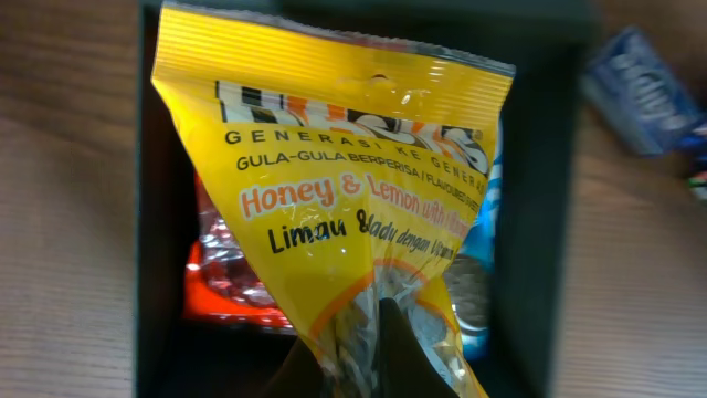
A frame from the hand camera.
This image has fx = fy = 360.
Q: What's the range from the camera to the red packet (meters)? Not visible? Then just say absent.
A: Estimated at 0.193 m.
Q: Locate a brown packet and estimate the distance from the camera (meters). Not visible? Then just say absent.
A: absent
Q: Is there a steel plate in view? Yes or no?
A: No
